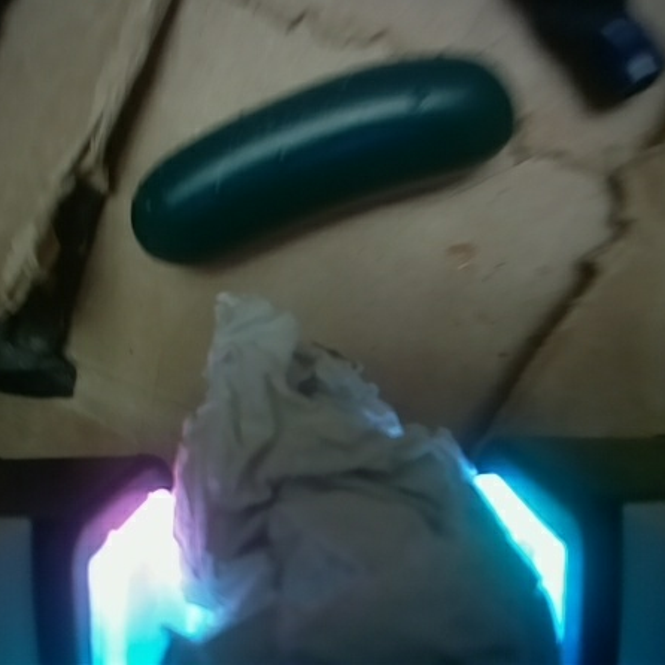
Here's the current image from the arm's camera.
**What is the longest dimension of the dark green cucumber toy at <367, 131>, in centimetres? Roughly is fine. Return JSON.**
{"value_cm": 7}

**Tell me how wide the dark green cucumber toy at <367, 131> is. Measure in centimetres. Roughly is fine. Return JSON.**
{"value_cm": 2}

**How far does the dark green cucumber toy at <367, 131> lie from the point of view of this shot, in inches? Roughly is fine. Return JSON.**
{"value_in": 3}

